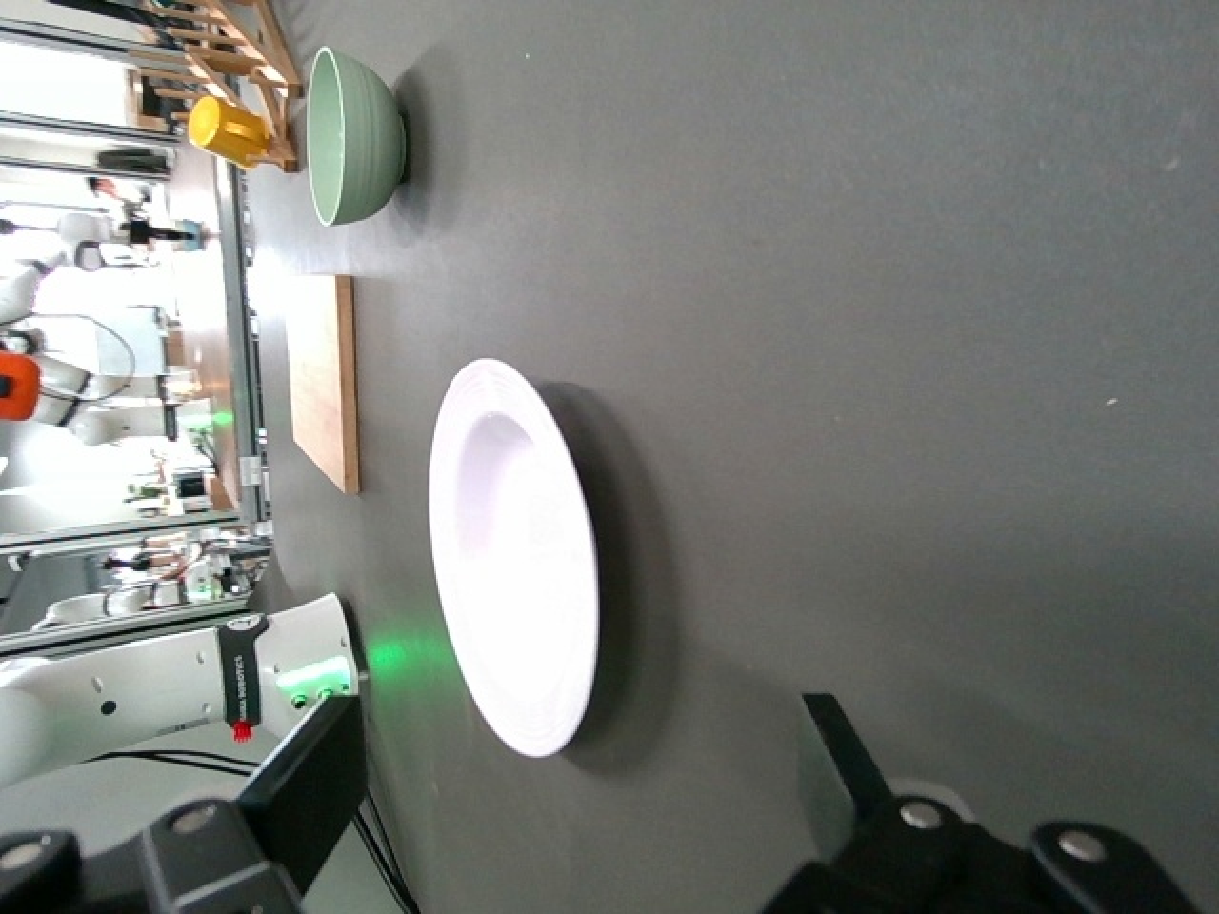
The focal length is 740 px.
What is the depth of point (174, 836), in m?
0.101
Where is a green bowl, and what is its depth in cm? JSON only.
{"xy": [355, 132], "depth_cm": 53.7}
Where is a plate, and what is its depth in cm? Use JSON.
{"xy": [511, 555], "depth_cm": 45.5}
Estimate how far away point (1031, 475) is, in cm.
19.3
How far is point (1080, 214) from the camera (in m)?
0.178
